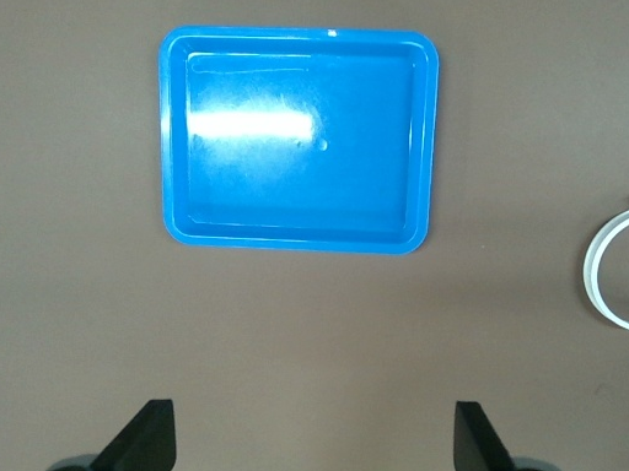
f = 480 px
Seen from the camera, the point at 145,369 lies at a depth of 67.9 cm.
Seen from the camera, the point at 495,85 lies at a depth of 57.4 cm.
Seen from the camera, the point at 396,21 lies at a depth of 57.5 cm.
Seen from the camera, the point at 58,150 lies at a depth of 64.2 cm.
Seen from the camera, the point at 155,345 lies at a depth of 67.2 cm.
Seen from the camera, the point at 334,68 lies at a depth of 58.9 cm.
